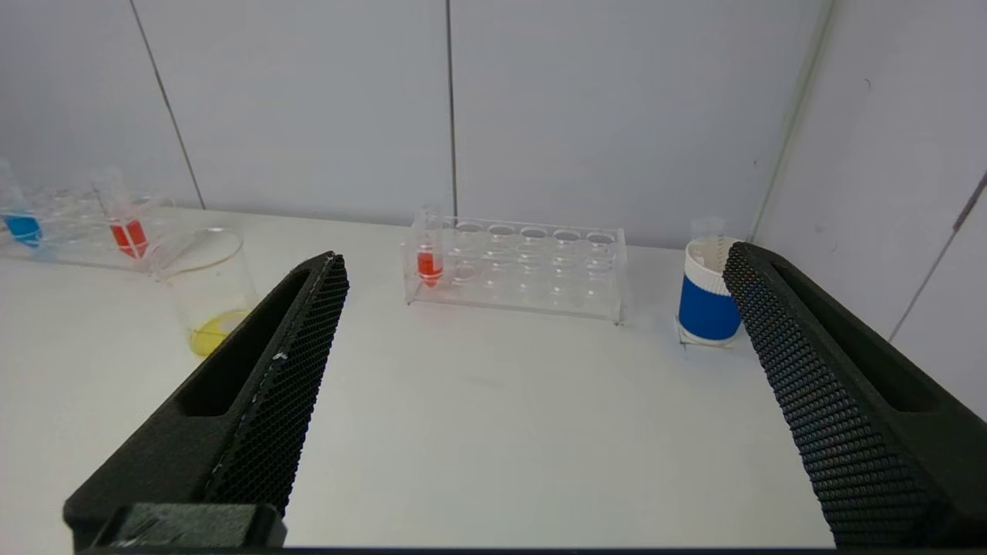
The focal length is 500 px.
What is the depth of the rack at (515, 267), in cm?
56.7
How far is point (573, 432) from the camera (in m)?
0.419
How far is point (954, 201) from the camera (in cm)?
34.4
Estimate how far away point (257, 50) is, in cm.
62.1
